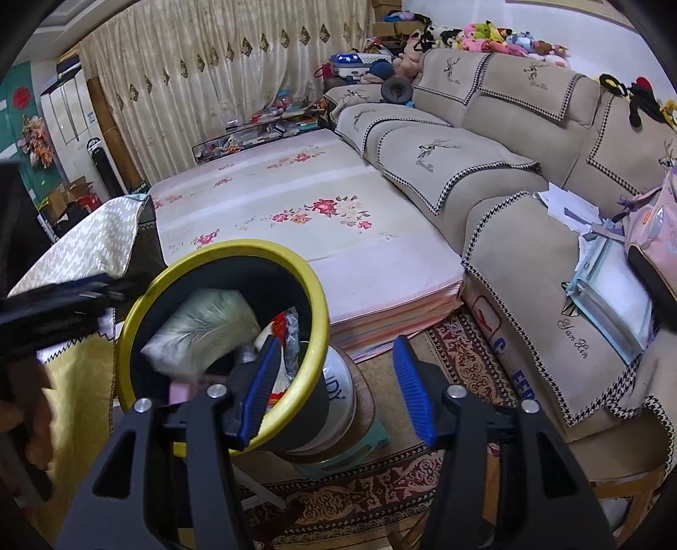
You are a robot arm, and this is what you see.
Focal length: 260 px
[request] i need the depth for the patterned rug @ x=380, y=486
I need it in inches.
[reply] 22.5 in, roughly.
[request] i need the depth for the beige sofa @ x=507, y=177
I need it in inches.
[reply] 28.1 in, roughly.
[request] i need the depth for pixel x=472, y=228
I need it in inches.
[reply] 27.5 in, roughly.
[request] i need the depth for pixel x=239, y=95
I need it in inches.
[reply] 80.6 in, roughly.
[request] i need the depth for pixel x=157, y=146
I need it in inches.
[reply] 78.3 in, roughly.
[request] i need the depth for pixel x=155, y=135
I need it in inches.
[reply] 74.9 in, roughly.
